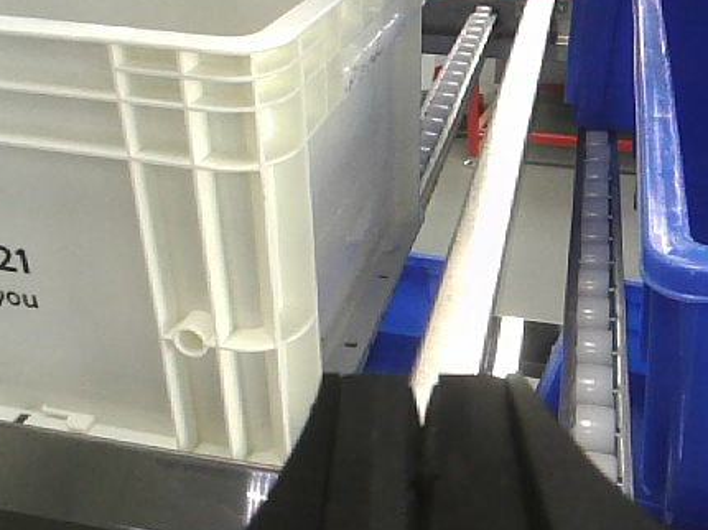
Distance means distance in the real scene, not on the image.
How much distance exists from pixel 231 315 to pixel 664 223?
189mm

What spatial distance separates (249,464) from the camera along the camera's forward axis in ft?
1.311

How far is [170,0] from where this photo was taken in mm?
600

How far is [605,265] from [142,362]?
1.128ft

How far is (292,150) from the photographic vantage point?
336 mm

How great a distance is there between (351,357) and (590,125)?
16.32 inches

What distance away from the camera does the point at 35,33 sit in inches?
12.34

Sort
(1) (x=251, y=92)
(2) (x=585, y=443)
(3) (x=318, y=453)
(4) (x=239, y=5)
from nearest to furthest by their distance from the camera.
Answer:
(3) (x=318, y=453) < (1) (x=251, y=92) < (2) (x=585, y=443) < (4) (x=239, y=5)

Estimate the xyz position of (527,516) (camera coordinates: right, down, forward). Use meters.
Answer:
(0.018, 0.026, 0.086)

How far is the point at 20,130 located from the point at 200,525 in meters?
0.205

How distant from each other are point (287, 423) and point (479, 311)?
145mm

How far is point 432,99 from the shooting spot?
0.821 meters

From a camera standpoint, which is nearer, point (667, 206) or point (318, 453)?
point (318, 453)

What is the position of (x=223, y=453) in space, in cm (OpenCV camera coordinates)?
(-6.2, 9.0, 40.5)

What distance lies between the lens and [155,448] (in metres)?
0.410

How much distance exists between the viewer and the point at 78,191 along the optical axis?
357 mm

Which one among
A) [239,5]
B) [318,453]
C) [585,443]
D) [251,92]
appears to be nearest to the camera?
[318,453]

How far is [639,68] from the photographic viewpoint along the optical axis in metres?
0.479

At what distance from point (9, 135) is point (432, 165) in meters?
0.438

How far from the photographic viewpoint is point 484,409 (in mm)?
104

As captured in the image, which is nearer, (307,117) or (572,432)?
(307,117)

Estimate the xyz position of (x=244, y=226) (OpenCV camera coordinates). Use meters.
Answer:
(-0.045, -0.016, 0.340)
